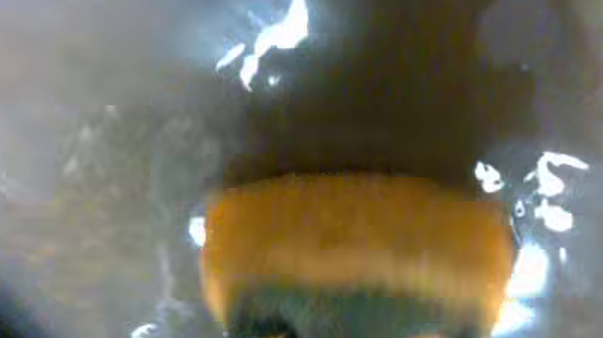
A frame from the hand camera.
**Question:** Identify whichever of the spot at (593,56) and the spot at (569,329) lies farther from the camera.
**Answer:** The spot at (569,329)

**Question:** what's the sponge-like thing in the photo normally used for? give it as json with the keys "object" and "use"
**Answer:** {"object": "sponge", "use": "scrubbing and washing dishes or surfaces"}

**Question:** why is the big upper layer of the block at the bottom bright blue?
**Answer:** it isn't blue, that layer is orange.

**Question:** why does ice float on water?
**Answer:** ice floats because it's less dense than liquid water.

**Question:** Would you say the spot at (35,274) is behind the yellow sponge located at (358,251), depth-wise, from the camera's view?
**Answer:** Yep

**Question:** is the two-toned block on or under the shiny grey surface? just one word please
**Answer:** on

